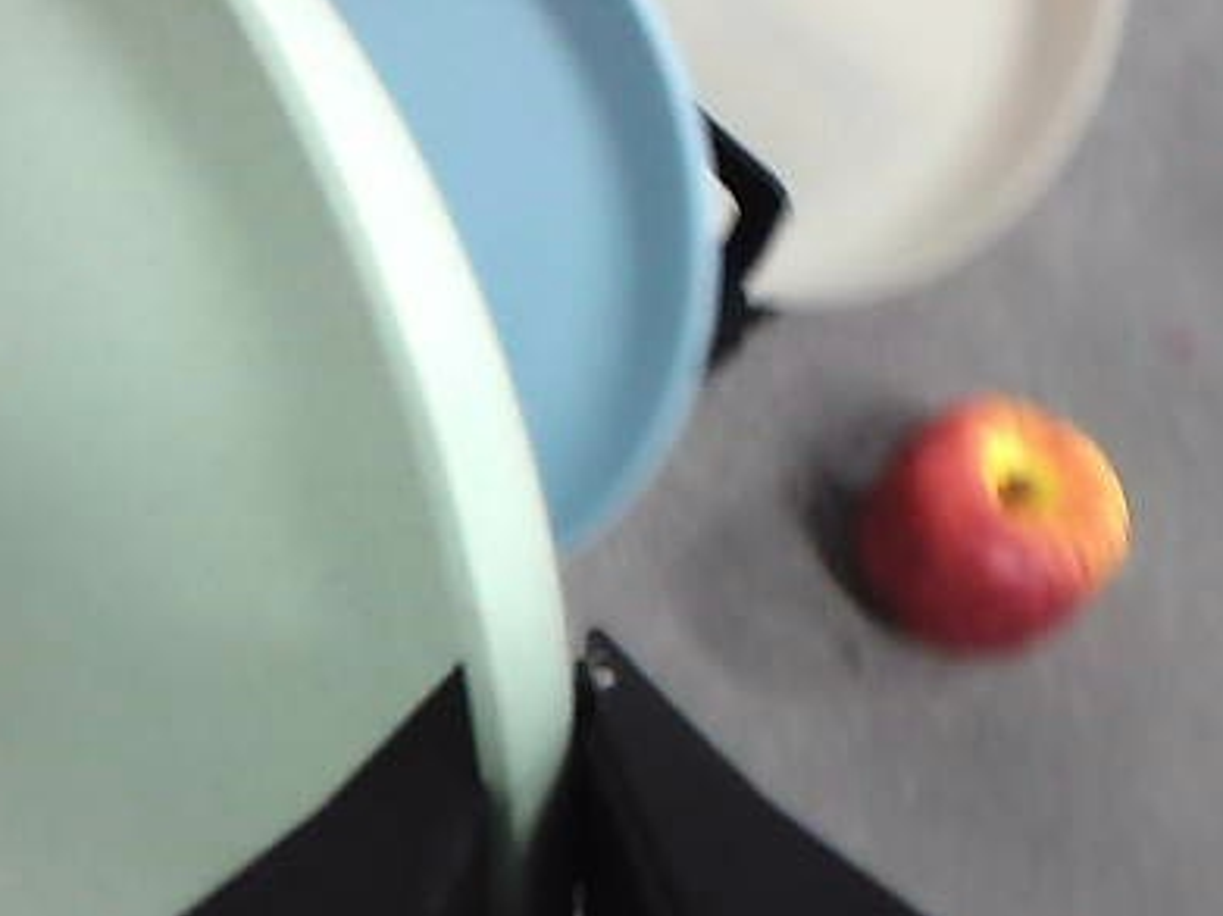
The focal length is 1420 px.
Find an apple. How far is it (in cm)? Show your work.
Pixel: (993, 529)
Opposite edges: (893, 623), (1083, 433)
Size in pixels = √((1083 - 893)² + (623 - 433)²) = 269 px
Actual size ≈ 7.8 cm
Depth = focal length × actual size / size in pixels = 1420 × 7.8 / 269 = 41.2 cm
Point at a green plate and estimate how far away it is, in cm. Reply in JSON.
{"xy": [101, 483], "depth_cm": 17.3}
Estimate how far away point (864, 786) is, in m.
0.415
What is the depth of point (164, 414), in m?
0.162
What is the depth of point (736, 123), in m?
0.470
